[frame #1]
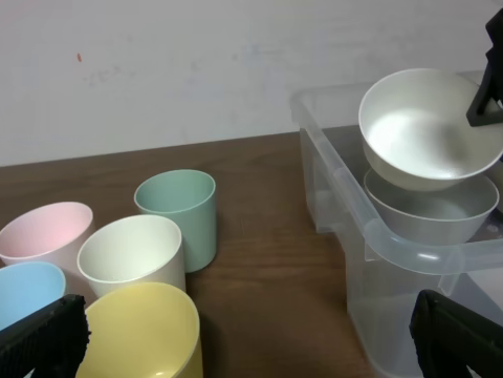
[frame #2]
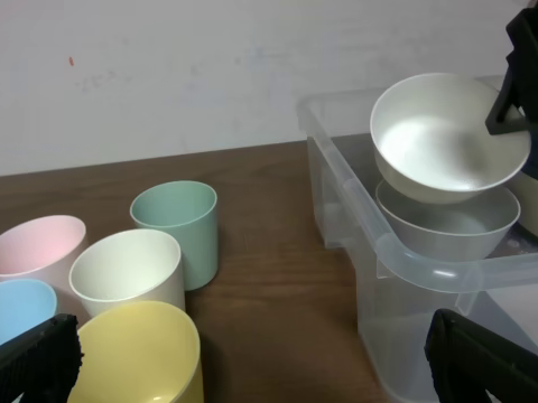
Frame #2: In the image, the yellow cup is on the left.
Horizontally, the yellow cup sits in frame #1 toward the left.
